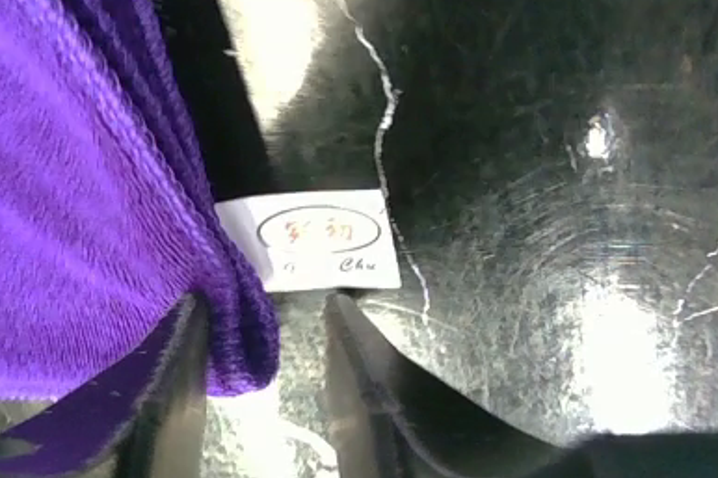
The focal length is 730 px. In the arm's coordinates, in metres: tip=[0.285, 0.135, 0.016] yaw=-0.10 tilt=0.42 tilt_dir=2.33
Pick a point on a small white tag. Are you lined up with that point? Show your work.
Small white tag: at (305, 239)
Going straight down, the gripper lands at: (267, 307)
Gap right in the image ~ 0.006 m
Gap up in the image ~ 0.014 m
Image right, in the arm's axes = (cos(yaw), sin(yaw)) = (cos(-0.10), sin(-0.10)) = (0.995, -0.100)
Image up, in the arm's axes = (-sin(yaw), cos(yaw)) = (0.100, 0.995)
Move = gap right * image right + gap up * image up = 0.006 * (0.995, -0.100) + 0.014 * (0.100, 0.995) = (0.007, 0.013) m
New position = tip + move = (0.285, 0.135) + (0.007, 0.013) = (0.292, 0.148) m
Length of the move = sqrt(0.007**2 + 0.013**2) = 0.015 m
Lined up (within 0.02 m)? 0.015 < 0.02, so yes
